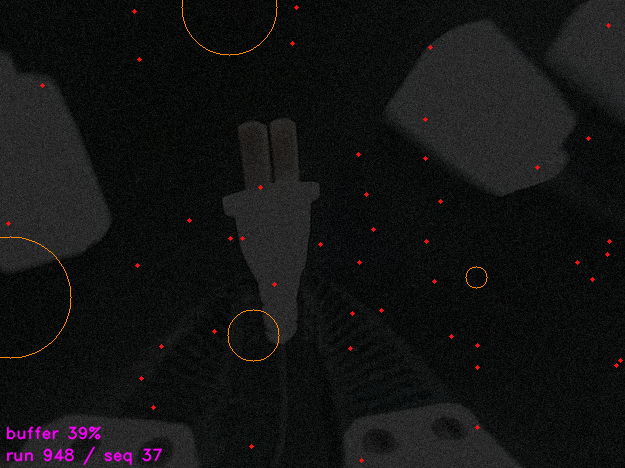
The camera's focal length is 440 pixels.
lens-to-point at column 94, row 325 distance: 6.2 inches.
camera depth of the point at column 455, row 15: 5.6 inches.
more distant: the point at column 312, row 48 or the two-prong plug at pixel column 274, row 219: The point at column 312, row 48.
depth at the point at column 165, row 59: 5.4 inches.
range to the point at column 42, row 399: 6.5 inches.
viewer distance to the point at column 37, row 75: 5.3 inches.
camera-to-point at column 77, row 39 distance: 5.3 inches.
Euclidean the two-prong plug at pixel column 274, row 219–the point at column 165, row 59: 2.8 inches.
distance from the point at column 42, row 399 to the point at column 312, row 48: 6.2 inches.
